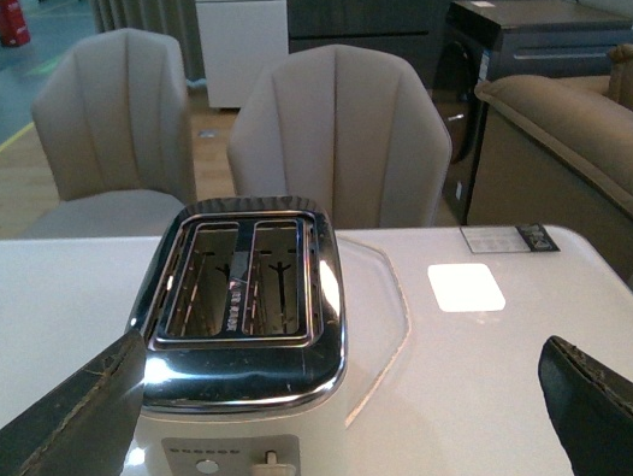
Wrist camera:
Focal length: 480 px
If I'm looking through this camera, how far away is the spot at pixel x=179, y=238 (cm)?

41.4 centimetres

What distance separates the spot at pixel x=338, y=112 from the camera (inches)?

44.4 inches

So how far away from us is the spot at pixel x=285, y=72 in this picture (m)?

1.086 metres

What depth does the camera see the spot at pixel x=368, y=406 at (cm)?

49.2 centimetres

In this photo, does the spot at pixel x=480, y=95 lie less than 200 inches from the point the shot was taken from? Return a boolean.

True

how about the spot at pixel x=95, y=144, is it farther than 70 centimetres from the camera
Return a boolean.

True

